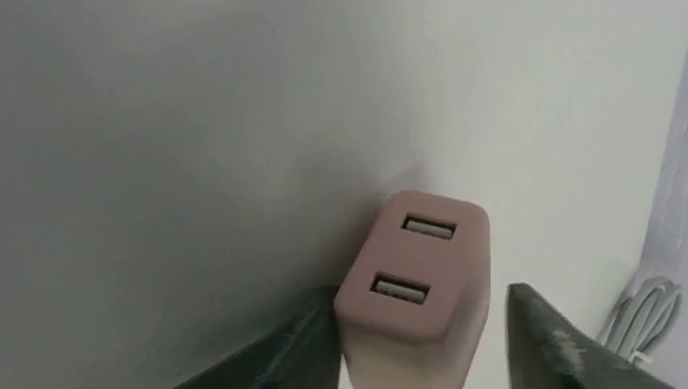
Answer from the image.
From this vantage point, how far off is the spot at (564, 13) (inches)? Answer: about 7.4 in
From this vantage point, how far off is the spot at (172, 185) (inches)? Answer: about 4.3 in
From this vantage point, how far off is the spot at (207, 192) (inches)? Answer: about 4.5 in
